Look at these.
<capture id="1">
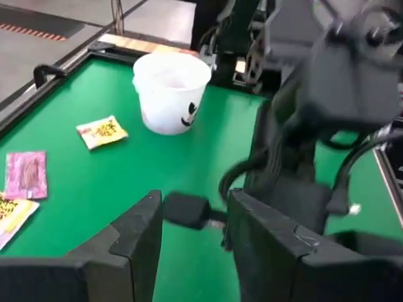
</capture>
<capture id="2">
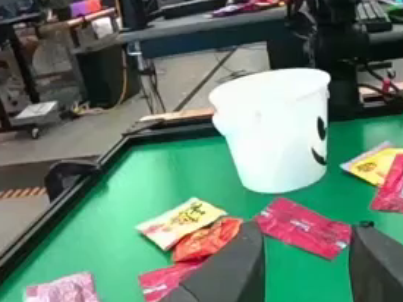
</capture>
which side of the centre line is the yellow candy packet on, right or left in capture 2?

right

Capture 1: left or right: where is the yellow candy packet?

left

